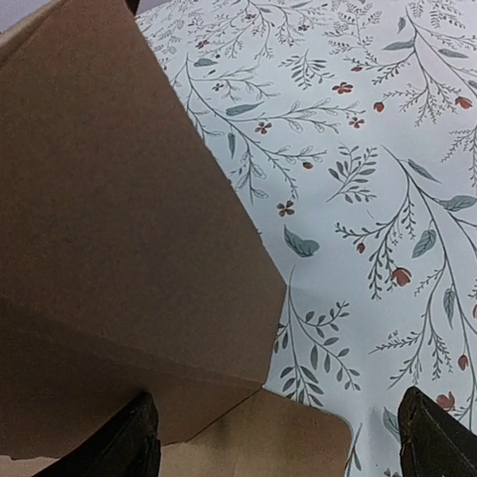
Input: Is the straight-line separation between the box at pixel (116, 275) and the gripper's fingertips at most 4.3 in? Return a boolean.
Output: true
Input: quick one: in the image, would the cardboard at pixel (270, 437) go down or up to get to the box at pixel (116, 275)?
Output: up
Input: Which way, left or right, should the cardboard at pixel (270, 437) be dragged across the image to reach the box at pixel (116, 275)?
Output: left
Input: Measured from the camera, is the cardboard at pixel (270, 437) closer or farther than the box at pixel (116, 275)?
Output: farther
